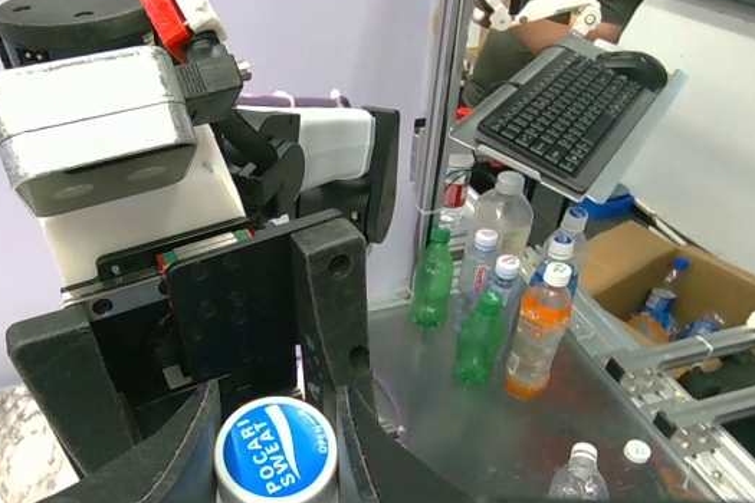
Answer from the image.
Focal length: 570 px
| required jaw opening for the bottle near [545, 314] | 5.8 cm |
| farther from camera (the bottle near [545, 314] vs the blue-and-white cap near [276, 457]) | the bottle |
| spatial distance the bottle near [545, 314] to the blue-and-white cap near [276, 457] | 68.0 cm |
